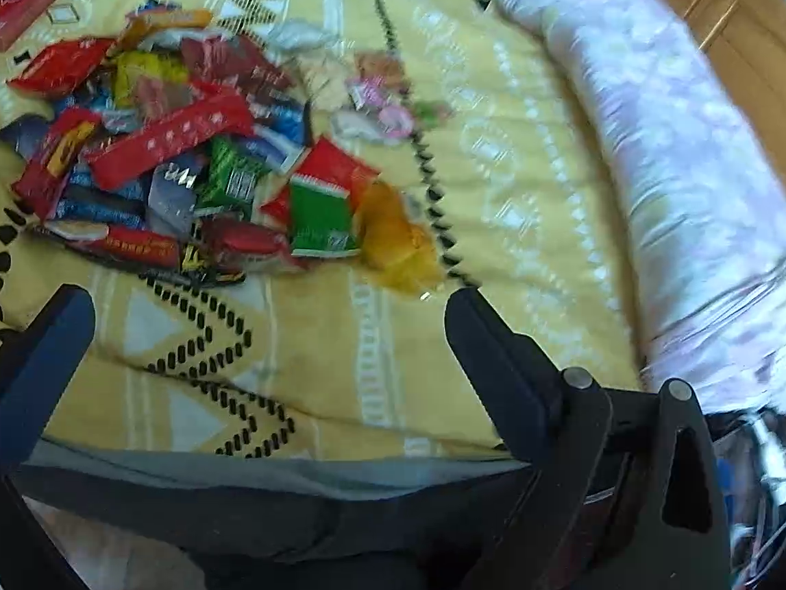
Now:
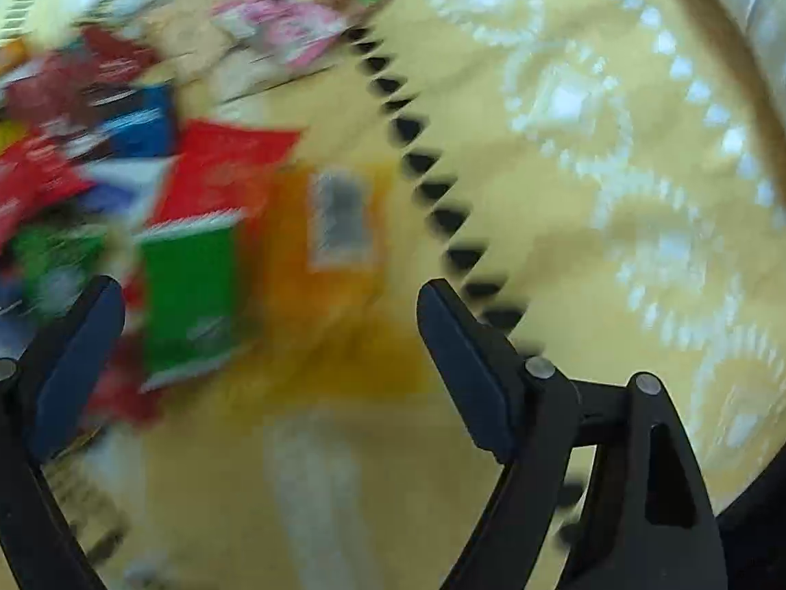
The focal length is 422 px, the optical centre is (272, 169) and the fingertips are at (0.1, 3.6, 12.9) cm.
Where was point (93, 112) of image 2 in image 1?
[265, 97]
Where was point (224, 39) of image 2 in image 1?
[346, 100]
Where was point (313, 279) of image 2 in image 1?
[410, 227]
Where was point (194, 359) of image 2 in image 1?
[325, 250]
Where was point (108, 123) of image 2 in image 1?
[271, 108]
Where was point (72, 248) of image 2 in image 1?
[250, 164]
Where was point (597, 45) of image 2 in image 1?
[539, 200]
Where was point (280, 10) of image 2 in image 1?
[384, 102]
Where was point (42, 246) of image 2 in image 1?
[230, 153]
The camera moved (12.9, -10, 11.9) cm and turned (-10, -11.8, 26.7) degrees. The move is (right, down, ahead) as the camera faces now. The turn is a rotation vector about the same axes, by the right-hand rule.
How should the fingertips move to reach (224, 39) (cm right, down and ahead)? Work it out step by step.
In image 1: (346, 100)
Lens distortion: small
Corrected for the turn = (346, 100) rotated by (10, 11.8, -26.7) degrees = (381, -33)
Parallax in x = 381 - 224 = 157 px
Pixels from centre = 381 - 272 = 109 px
Depth = (focal length * move right - pixels from centre * move ahead) / parallax = (422 * 12.9 - 109 * 11.9) / 157 = (5443.8 - 1297.1) / 157 = 4146.7 / 157 = 26.4 cm
Right of the camera ≈ -3.1 cm
Down from the camera ≈ -8.4 cm
From the fingertips = (right, down, depth) - fingertips = (-3.1, -8.4, 26.4) - (0.1, 3.6, 12.9) = (-3.2, -12.0, 13.5) cm
Between the fingers? no
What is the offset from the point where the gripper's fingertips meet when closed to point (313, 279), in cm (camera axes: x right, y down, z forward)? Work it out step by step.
In image 1: (410, 227)
Lens distortion: small
Corrected for the turn = (410, 227) rotated by (10, 11.8, -26.7) degrees = (508, 61)
Parallax in y = 61 - 279 = -218 px
Pixels from centre = 61 - 169 = -108 px
Depth = (focal length * move down - pixels from centre * move ahead) / parallax = (422 * (-10) - (-108) * 11.9) / (-218) = (-4220 - (-1285.2)) / (-218) = -2934.8 / (-218) = 13.5 cm
Right of the camera = (x - centre x) * depth / focal length = (313 - 272) * 13.5 / 422 = 1.3 cm
Down from the camera = (y - centre y) * depth / focal length = (279 - 169) * 13.5 / 422 = 3.5 cm
From the fingertips = (right, down, depth) - fingertips = (1.3, 3.5, 13.5) - (0.1, 3.6, 12.9) = (1.2, -0.1, 0.6) cm
Between the fingers? yes
